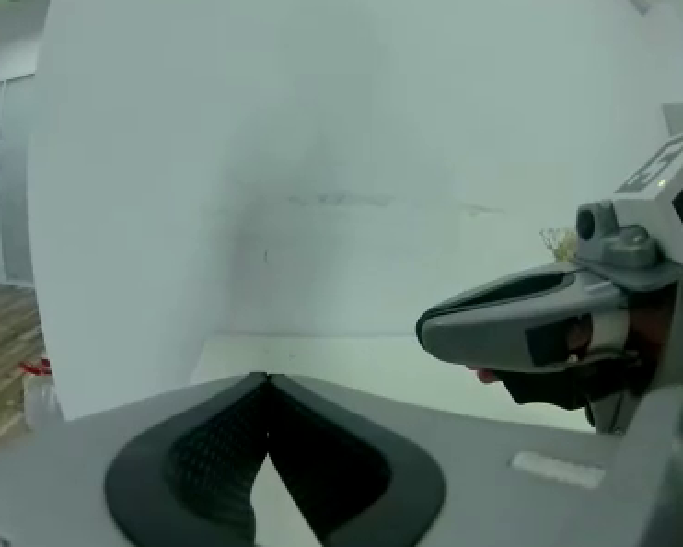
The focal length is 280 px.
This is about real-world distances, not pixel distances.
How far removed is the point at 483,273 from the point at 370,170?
36.8cm

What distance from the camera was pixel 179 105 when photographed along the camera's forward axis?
0.39 m

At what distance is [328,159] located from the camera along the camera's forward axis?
497mm

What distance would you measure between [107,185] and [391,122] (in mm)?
569

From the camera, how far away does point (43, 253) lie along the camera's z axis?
0.37 m

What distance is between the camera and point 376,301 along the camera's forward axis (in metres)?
0.60

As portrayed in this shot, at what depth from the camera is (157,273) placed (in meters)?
0.46

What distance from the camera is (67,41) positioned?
26.8 cm

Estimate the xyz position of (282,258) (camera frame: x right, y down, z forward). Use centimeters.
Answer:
(-11.0, -2.8, 52.0)

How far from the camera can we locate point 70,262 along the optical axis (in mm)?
393

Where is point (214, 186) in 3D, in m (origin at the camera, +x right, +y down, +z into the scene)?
(-0.224, -0.157, 0.449)

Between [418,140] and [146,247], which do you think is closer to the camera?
[146,247]

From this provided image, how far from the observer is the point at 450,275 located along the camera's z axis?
0.64 m

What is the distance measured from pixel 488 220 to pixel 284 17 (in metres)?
0.61

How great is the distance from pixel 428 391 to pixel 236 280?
38.9cm

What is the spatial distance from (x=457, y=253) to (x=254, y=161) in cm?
47.2

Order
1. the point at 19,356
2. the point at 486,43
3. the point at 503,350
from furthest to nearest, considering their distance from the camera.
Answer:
the point at 19,356 → the point at 486,43 → the point at 503,350

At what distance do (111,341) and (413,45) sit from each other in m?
0.91

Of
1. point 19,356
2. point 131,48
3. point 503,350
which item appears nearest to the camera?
point 503,350

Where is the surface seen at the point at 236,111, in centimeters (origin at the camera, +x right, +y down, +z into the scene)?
(-17.7, -29.4, 42.5)

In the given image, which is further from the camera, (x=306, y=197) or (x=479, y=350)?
(x=306, y=197)

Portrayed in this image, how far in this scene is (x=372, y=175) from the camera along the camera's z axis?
0.53 metres
